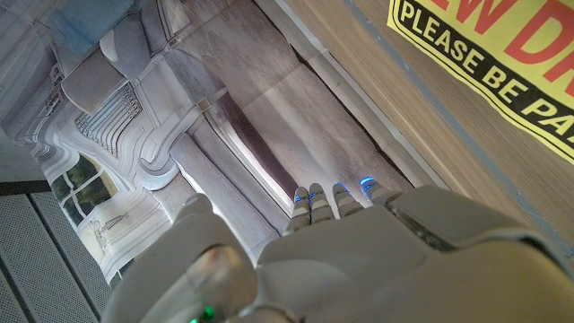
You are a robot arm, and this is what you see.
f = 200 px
| depth at the surface at column 270, row 205 | 43 cm |
| the surface at column 103, row 124 depth value | 50 cm |
| less depth (the surface at column 80, row 73 vs the surface at column 399, row 140) | the surface at column 399, row 140 |
| the surface at column 333, row 146 observed depth | 38 cm |
| depth reading for the surface at column 488, row 149 | 23 cm |
